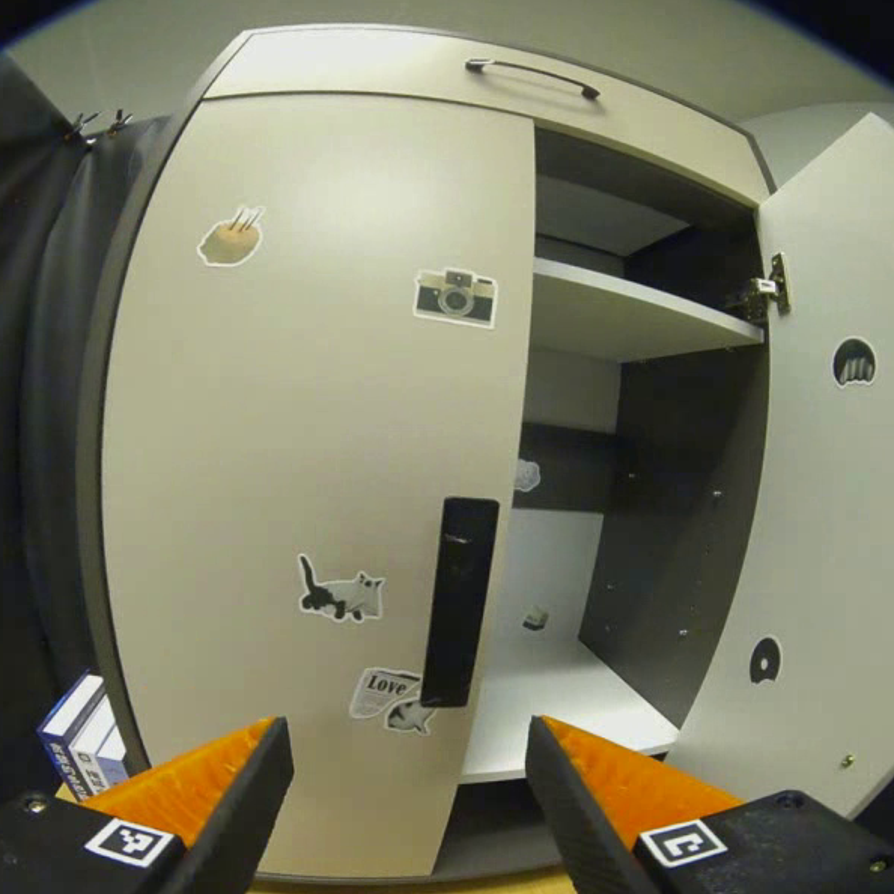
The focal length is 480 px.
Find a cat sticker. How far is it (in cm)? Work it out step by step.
Pixel: (342, 601)
Edges: (303, 583), (381, 606)
Size in the image = √((381 - 303)² + (606 - 583)²) = 81 px
Physical size ≈ 5.0 cm
Depth = focal length · physical size / size in the image = 480 · 5.0 / 81 = 29.6 cm
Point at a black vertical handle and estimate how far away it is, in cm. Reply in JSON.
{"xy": [468, 521], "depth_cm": 24.6}
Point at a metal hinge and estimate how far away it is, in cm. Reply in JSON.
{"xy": [763, 288], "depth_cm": 28.5}
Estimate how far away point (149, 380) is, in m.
0.24
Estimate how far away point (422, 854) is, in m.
0.36
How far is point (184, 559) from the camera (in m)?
0.26
